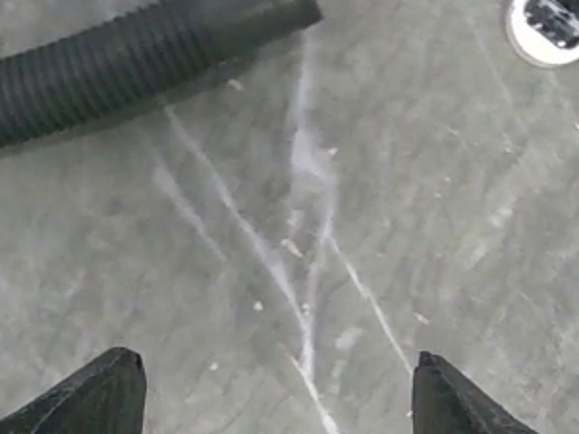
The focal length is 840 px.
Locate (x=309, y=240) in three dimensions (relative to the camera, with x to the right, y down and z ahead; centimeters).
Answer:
(0.6, 0.7, 25.6)

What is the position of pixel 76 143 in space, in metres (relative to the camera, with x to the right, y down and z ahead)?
(-0.064, -0.022, 0.256)

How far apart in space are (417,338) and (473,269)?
2.7 cm

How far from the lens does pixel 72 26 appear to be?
0.256 meters

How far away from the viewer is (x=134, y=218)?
25.6cm

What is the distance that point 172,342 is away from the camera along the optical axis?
255 mm

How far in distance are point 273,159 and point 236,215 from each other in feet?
0.067

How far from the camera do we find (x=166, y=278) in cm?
25.5

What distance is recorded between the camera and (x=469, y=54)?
0.841ft

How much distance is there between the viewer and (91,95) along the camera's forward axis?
9.24 inches

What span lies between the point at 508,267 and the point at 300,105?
81 millimetres

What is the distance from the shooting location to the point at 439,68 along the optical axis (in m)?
0.256

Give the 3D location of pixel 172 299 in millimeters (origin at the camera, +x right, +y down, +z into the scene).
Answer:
(-36, 26, 255)

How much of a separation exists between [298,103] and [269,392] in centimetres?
8.9

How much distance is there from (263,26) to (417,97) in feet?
0.176

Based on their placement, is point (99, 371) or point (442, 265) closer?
point (99, 371)

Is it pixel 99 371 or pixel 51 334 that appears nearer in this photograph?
pixel 99 371

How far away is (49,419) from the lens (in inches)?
4.17

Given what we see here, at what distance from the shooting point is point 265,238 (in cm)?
25.6
